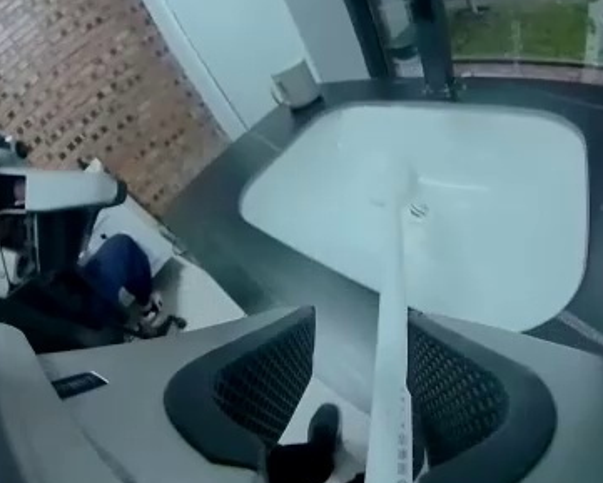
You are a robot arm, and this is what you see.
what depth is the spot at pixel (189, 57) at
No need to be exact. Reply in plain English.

1.5 m from the camera.

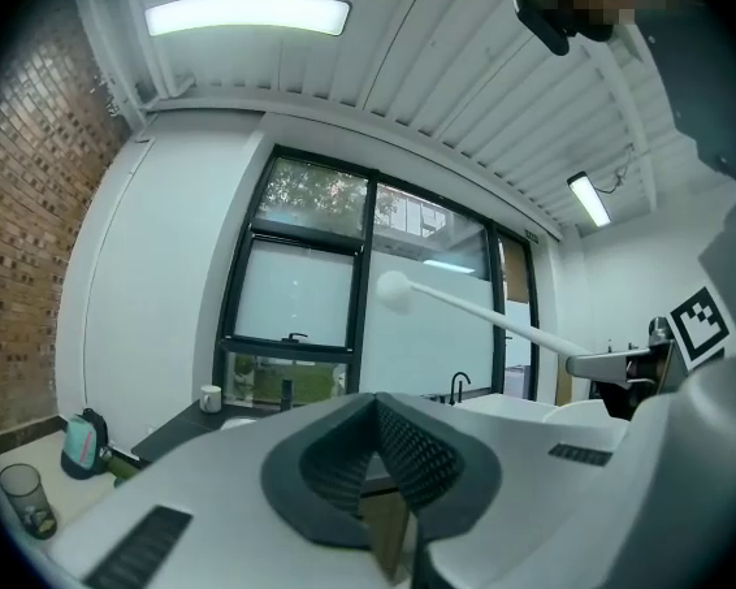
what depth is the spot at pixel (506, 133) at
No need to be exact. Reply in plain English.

1.4 m from the camera.

